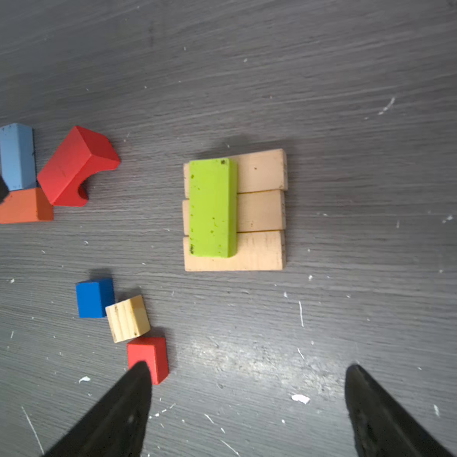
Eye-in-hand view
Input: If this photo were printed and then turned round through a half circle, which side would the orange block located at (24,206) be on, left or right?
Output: right
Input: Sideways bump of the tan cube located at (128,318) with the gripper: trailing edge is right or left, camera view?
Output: right
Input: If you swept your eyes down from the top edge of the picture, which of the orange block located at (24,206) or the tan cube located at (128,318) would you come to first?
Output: the orange block
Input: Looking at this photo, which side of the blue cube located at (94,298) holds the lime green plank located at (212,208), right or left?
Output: right
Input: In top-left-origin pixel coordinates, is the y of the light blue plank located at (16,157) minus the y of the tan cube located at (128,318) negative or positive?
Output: negative
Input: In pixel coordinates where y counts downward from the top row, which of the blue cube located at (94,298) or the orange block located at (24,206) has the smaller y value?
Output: the orange block
